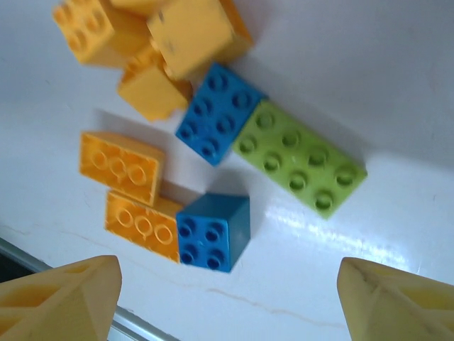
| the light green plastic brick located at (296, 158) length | 63 mm. |
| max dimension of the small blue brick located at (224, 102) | 47 mm. |
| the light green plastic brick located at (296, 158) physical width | 31 mm. |
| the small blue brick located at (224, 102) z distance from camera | 150 mm. |
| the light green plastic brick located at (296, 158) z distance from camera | 142 mm. |
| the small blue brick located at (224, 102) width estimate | 31 mm. |
